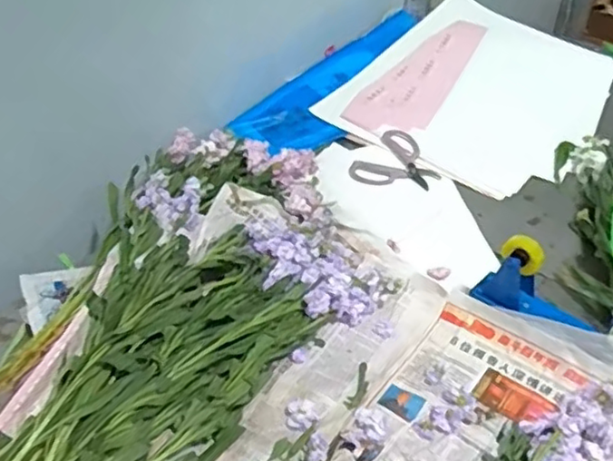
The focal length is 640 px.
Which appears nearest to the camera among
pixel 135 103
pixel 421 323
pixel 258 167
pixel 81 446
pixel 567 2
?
pixel 81 446

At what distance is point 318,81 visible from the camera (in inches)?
55.23

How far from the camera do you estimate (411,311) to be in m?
0.925

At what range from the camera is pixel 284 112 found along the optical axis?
1.335 m

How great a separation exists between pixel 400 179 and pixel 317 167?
15.6 cm

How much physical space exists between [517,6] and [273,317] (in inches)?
78.59

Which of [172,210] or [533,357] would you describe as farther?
[172,210]

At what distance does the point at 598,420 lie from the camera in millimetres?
745

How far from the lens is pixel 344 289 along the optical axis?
90.4cm

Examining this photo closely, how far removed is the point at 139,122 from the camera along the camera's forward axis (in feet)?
3.535

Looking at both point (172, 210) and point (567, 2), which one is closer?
point (172, 210)

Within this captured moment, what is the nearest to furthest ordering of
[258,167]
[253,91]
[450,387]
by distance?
[450,387] < [258,167] < [253,91]

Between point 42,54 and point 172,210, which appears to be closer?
point 42,54

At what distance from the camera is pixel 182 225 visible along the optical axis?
3.145ft

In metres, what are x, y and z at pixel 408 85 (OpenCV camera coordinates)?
(0.221, -0.314, 1.381)

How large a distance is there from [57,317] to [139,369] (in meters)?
0.175

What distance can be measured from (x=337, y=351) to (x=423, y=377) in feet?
0.392

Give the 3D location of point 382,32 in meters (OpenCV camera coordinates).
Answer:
(0.183, -0.479, 1.539)

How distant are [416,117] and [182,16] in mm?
517

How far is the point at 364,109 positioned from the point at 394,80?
12.9cm

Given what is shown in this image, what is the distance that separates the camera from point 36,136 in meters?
0.869

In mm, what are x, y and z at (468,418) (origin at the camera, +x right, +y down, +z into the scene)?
(202, 235, 794)

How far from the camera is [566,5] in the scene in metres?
2.544
